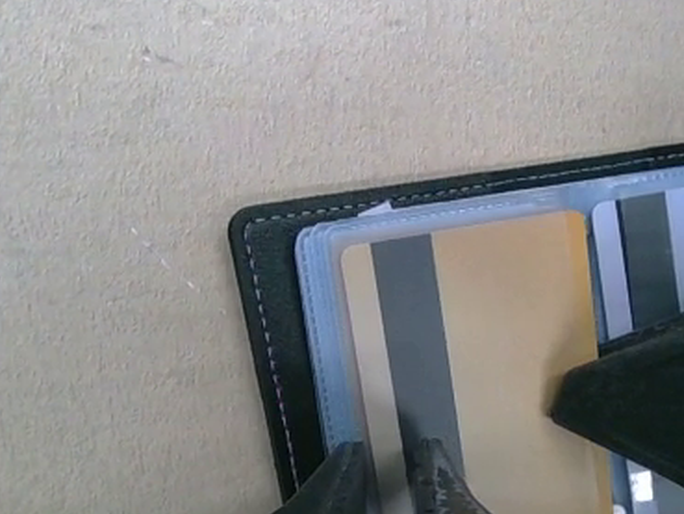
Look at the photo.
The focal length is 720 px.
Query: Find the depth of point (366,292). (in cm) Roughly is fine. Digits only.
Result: 15
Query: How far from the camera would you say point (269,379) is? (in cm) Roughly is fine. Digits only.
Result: 15
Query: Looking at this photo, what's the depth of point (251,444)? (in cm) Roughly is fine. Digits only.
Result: 15
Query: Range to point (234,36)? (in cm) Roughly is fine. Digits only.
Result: 15
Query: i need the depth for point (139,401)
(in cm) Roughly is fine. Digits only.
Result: 15
